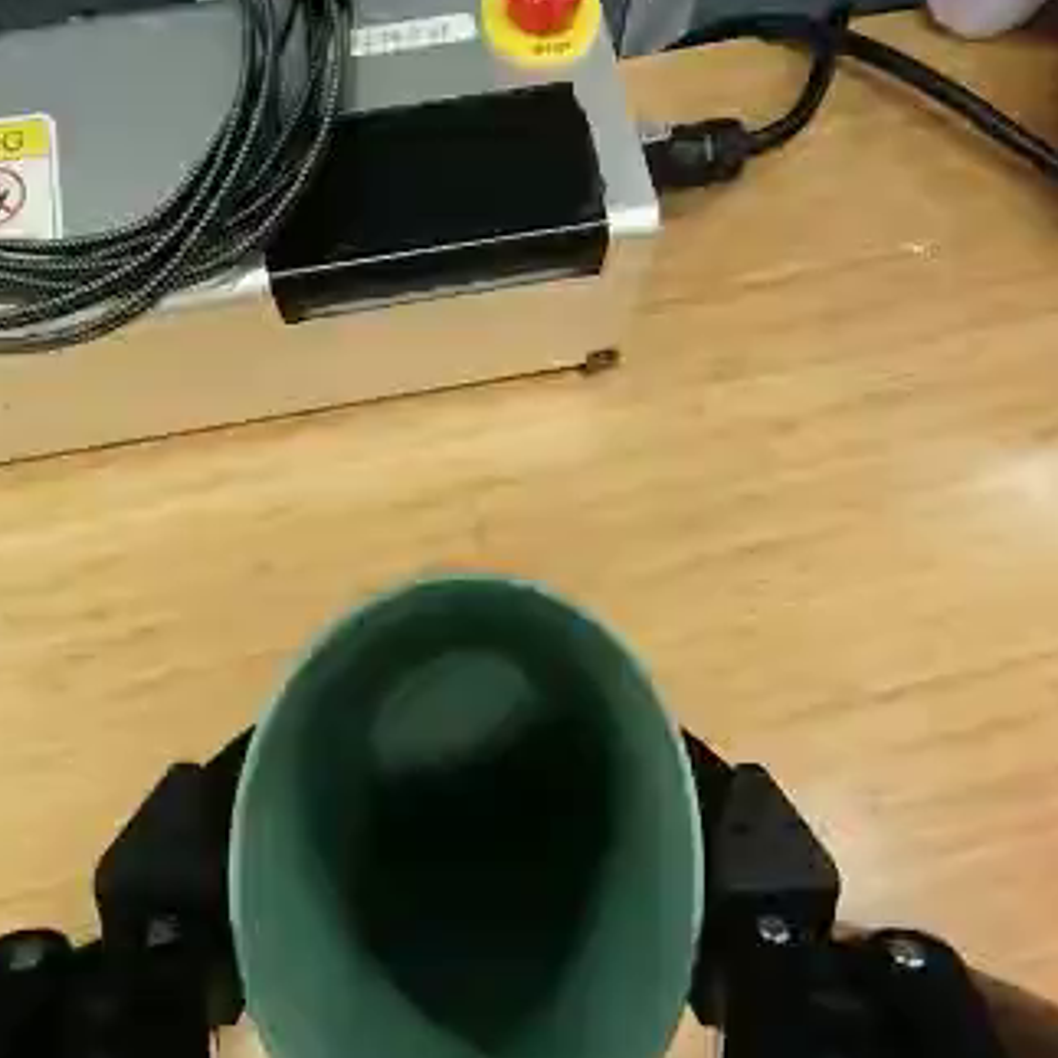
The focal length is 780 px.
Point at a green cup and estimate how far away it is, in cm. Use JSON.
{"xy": [417, 882], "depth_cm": 18.0}
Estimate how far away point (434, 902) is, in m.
0.174
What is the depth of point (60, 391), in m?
0.310
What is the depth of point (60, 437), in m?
0.346
